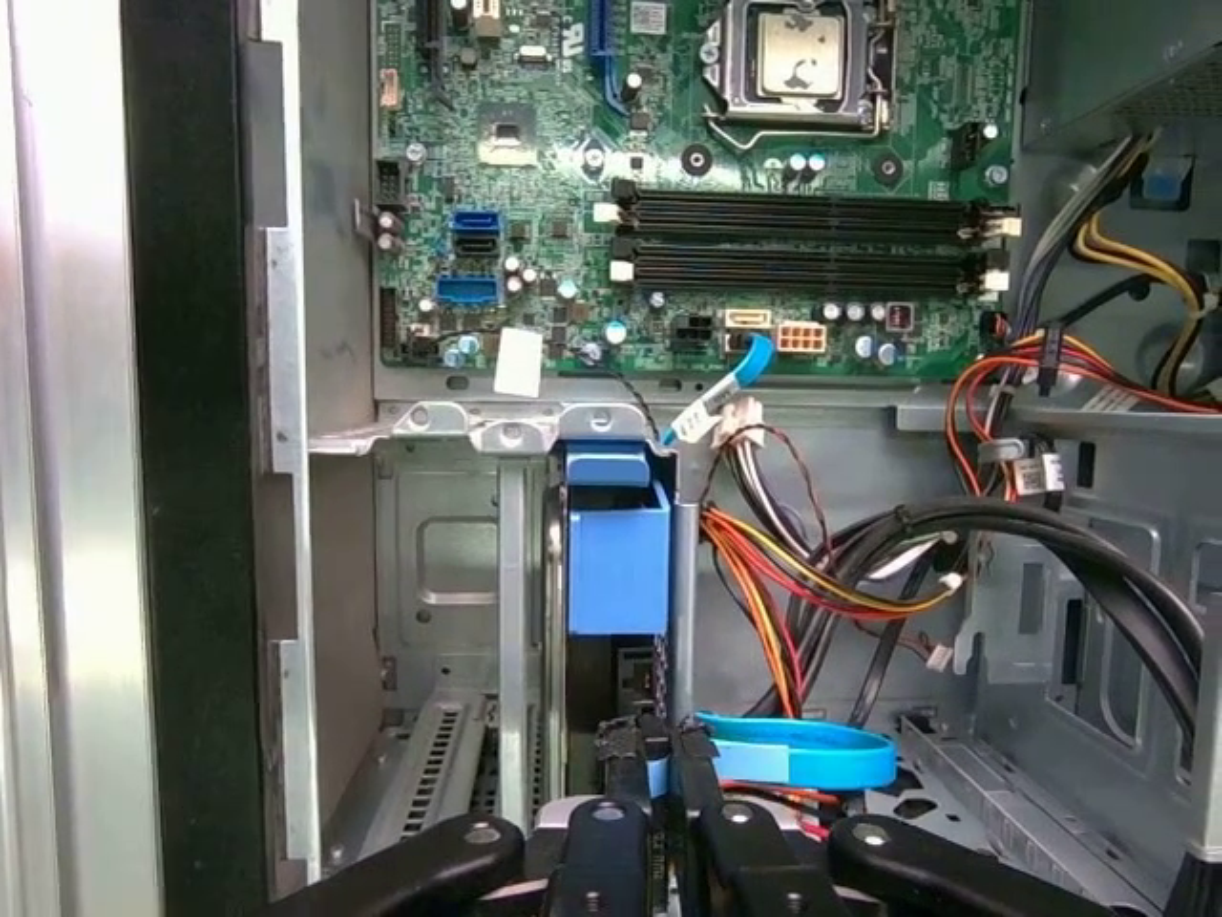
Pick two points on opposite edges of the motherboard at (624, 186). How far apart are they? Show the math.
Physical span ~ 24.6 cm
Endpoints: (375, 184), (1007, 190)
Apparent span = sqrt((1007 - 375)**2 + (190 - 184)**2) = 632 px
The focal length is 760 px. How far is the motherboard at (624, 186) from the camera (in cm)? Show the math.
Distance = focal length * physical span / apparent span = 760 * 24.6 / 632 = 29.6 cm
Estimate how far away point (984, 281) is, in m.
0.283
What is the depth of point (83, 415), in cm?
13.2
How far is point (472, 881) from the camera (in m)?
0.096
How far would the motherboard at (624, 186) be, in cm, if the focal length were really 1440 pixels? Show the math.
Distance = focal length * physical span / apparent span = 1440 * 24.6 / 632 = 56.1 cm
